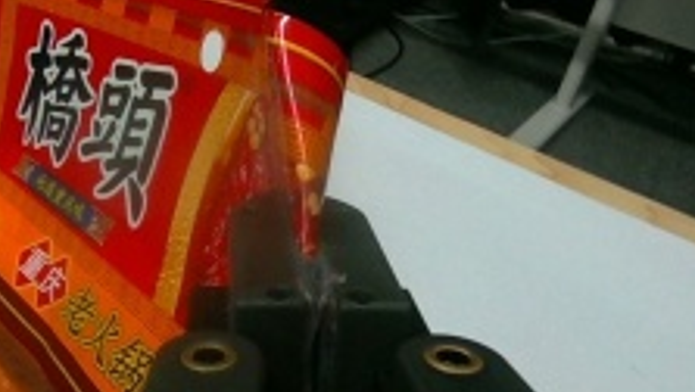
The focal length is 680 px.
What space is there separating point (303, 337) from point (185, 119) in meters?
0.080

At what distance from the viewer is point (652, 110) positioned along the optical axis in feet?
6.330

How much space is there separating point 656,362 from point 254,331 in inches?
13.20

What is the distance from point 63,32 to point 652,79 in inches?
82.90

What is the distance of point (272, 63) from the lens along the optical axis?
121 millimetres

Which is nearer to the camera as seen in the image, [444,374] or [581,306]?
[444,374]

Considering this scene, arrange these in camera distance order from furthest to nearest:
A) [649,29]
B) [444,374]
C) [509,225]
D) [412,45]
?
1. [412,45]
2. [649,29]
3. [509,225]
4. [444,374]

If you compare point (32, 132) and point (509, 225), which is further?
point (509, 225)

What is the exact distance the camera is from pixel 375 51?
1.974 m

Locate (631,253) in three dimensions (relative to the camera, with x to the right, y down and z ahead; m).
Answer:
(0.161, 0.034, 0.429)

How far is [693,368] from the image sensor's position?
1.201 ft

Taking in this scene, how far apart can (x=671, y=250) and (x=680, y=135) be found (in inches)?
61.12

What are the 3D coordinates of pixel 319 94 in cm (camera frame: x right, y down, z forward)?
(-0.5, -1.7, 11.9)

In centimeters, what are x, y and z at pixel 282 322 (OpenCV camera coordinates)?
(-0.8, 1.5, 7.9)

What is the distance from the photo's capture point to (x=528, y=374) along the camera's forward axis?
344 mm

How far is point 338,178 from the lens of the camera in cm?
44.2

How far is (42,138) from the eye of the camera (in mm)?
172

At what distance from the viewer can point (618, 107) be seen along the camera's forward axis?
191.4 cm

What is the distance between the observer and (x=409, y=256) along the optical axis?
39.6cm

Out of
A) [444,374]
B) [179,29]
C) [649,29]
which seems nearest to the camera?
[444,374]

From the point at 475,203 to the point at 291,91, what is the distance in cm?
33.9

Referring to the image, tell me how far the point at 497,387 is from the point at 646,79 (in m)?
2.153

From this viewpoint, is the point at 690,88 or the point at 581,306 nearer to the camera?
the point at 581,306
